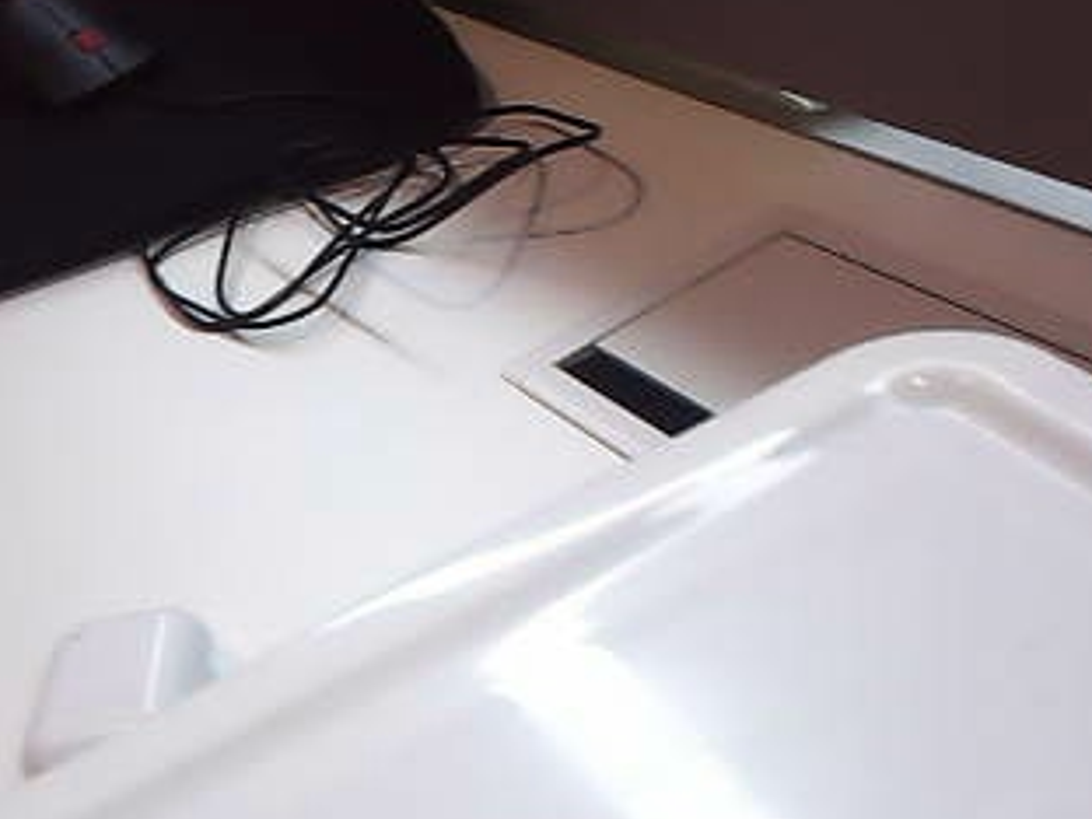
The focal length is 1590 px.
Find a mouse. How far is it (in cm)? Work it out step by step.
Location: (61, 43)
Edges: (22, 85), (96, 11)
Apparent span = √((96 - 22)² + (85 - 11)²) = 105 px
True span ≈ 4.7 cm
Depth = focal length × true span / apparent span = 1590 × 4.7 / 105 = 71.2 cm
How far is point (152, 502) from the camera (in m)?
0.484
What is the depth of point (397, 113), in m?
0.605
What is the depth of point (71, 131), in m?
0.653
